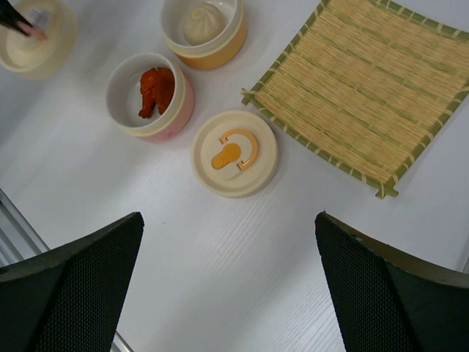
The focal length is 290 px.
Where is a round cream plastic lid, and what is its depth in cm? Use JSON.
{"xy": [235, 144], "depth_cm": 37.1}
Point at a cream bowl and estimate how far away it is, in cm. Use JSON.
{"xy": [122, 94], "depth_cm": 40.9}
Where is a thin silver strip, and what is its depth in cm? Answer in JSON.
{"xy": [17, 219], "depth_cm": 46.4}
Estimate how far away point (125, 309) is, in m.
0.394
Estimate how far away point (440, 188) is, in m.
0.321
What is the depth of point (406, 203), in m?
0.328
